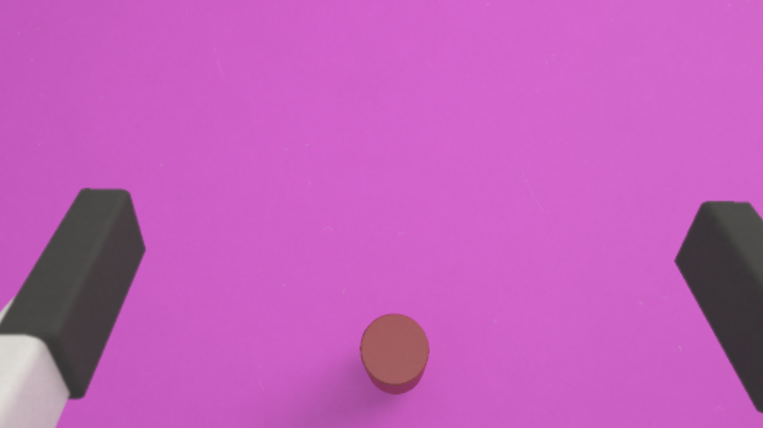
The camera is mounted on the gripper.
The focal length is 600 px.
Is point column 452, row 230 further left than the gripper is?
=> No
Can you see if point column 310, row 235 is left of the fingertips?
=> Yes
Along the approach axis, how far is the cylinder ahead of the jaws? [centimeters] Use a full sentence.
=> Only counting the approach direction, the cylinder is forward of the fingertip plane by 7.9 cm.
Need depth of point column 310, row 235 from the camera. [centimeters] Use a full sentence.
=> The image puts point column 310, row 235 at a depth of 35.4 cm.
